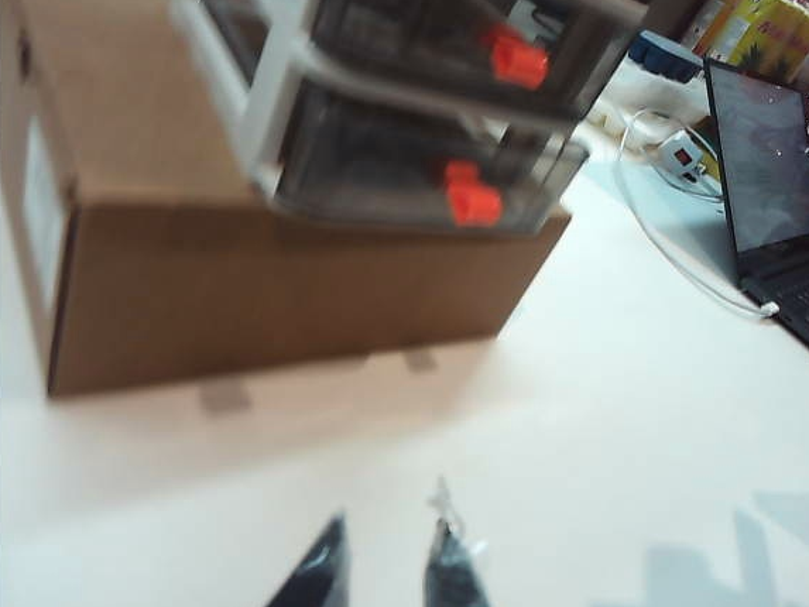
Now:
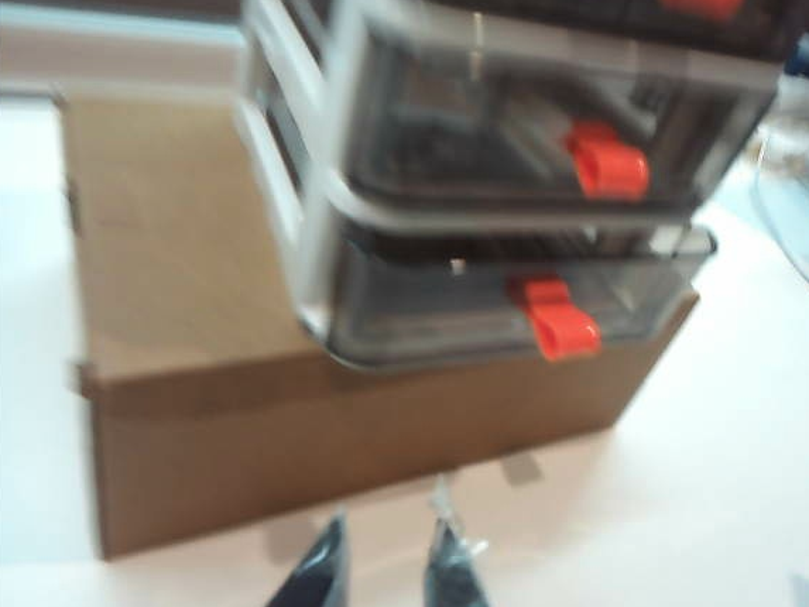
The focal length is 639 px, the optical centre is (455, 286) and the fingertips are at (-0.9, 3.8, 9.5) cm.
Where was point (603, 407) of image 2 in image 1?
[490, 315]
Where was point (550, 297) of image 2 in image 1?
[465, 175]
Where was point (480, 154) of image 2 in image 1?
[418, 36]
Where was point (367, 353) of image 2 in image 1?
[314, 208]
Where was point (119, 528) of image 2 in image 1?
[70, 365]
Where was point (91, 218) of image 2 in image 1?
[49, 64]
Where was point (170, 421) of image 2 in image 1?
[135, 251]
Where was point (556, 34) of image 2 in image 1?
out of view
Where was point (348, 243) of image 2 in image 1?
[304, 99]
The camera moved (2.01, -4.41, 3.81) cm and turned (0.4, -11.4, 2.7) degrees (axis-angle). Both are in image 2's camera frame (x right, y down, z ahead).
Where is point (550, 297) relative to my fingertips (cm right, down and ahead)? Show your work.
Same point in image 1: (465, 175)
Lens distortion: small
Without the rotation = (465, 175) rotated by (-0.4, 11.4, -2.7) degrees = (589, 174)
Shift in y = 174 - 297 = -123 px
Pixels from centre = 174 - 286 = -112 px
Depth = (focal length * move down - pixels from centre * move ahead) / shift = (639 * (-4.41) - (-112) * 3.81) / (-123) = (-2817.99 - (-426.72)) / (-123) = -2391.27 / (-123) = 19.4 cm
Right of the camera = (x - centre x) * depth / focal length = (550 - 455) * 19.4 / 639 = 2.9 cm
Down from the camera = (y - centre y) * depth / focal length = (297 - 286) * 19.4 / 639 = 0.3 cm
From the fingertips = (right, down, depth) - fingertips = (2.9, 0.3, 19.4) - (-0.9, 3.8, 9.5) = (3.8, -3.5, 9.9) cm
Between the fingers? no
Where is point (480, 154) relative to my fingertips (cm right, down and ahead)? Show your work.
Same point in image 1: (418, 36)
Lens distortion: small
Without the rotation = (418, 36) rotated by (-0.4, 11.4, -2.7) degrees = (534, 39)
Shift in y = 39 - 154 = -115 px
Pixels from centre = 39 - 286 = -247 px
Depth = (focal length * move down - pixels from centre * move ahead) / shift = (639 * (-4.41) - (-247) * 3.81) / (-115) = (-2817.99 - (-941.07)) / (-115) = -1876.92 / (-115) = 16.3 cm
Right of the camera = (x - centre x) * depth / focal length = (480 - 455) * 16.3 / 639 = 0.6 cm
Down from the camera = (y - centre y) * depth / focal length = (154 - 286) * 16.3 / 639 = -3.4 cm
From the fingertips = (right, down, depth) - fingertips = (0.6, -3.4, 16.3) - (-0.9, 3.8, 9.5) = (1.5, -7.2, 6.8) cm
Between the fingers? no
